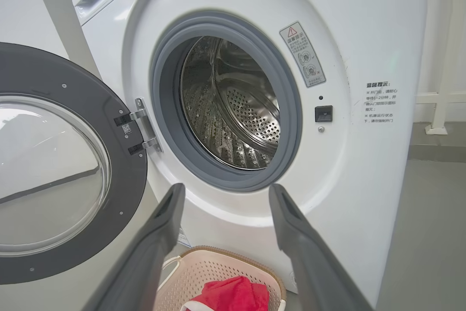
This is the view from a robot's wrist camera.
Input: Give me the width of the warning label at pixel column 292, row 33, please. Report lengths in centimetres. Number only.
Output: 2.5
Input: Length of the warning label at pixel column 292, row 33, in centimetres? Number only.
Output: 8.3
Input: Which of the warning label at pixel column 292, row 33 and the bright metal hinge at pixel column 139, row 115 is at the front, depth-wise?
Output: warning label
